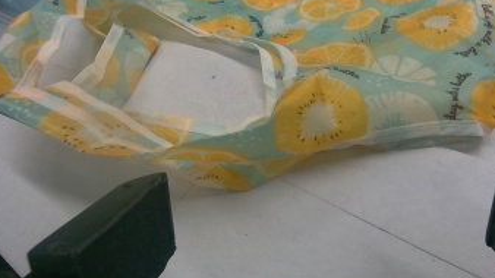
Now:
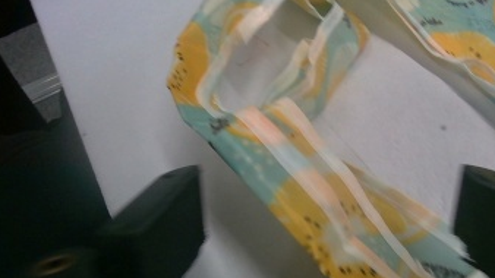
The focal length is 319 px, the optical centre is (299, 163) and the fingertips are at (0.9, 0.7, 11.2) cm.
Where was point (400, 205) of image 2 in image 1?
[171, 124]
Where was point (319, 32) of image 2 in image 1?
[104, 45]
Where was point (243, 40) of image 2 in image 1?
[44, 65]
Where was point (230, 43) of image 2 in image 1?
[34, 69]
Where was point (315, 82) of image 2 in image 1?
[105, 76]
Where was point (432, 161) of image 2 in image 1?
[207, 98]
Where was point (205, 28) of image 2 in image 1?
[1, 61]
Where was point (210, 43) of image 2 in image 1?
[10, 70]
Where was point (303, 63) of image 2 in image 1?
[95, 68]
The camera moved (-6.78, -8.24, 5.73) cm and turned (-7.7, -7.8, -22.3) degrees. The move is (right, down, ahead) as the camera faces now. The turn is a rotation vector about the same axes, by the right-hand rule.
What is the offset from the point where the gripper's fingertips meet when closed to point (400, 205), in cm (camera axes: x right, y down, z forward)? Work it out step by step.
Match in image 1: (171, 124)
Lens distortion: small
Corrected for the turn = (171, 124) rotated by (7.7, 7.8, 22.3) degrees = (247, 45)
Disparity in y = 45 − 205 = -160 px
Pixels from centre = 45 − 163 = -118 px
Depth = (focal length × move down − pixels from centre × move ahead) ÷ disparity = (319 × (-8.24) − (-118) × 5.73) ÷ (-160) = (-2628.56 − (-676.14)) ÷ (-160) = -1952.42 ÷ (-160) = 12.2 cm
Right of the camera = (x − centre x) × depth ÷ focal length = (400 − 299) × 12.2 ÷ 319 = 3.9 cm
Down from the camera = (y − centre y) × depth ÷ focal length = (205 − 163) × 12.2 ÷ 319 = 1.6 cm
From the fingertips = (right, down, depth) − fingertips = (3.9, 1.6, 12.2) − (0.9, 0.7, 11.2) = (3.0, 0.9, 1.0) cm
Between the fingers? maybe
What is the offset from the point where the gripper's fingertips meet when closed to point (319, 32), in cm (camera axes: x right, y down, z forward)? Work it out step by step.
Match in image 1: (104, 45)
Lens distortion: small
Corrected for the turn = (104, 45) rotated by (7.7, 7.8, 22.3) degrees = (213, -56)
Disparity in x = 213 − 319 = -106 px
Pixels from centre = 213 − 299 = -86 px
Depth = (focal length × move right − pixels from centre × move ahead) ÷ disparity = (319 × (-6.78) − (-86) × 5.73) ÷ (-106) = (-2162.82 − (-492.78)) ÷ (-106) = -1670.04 ÷ (-106) = 15.8 cm
Right of the camera = (x − centre x) × depth ÷ focal length = (319 − 299) × 15.8 ÷ 319 = 1.0 cm
Down from the camera = (y − centre y) × depth ÷ focal length = (32 − 163) × 15.8 ÷ 319 = -6.5 cm
From the fingertips = (right, down, depth) − fingertips = (1.0, -6.5, 15.8) − (0.9, 0.7, 11.2) = (0.1, -7.2, 4.6) cm
Between the fingers? no
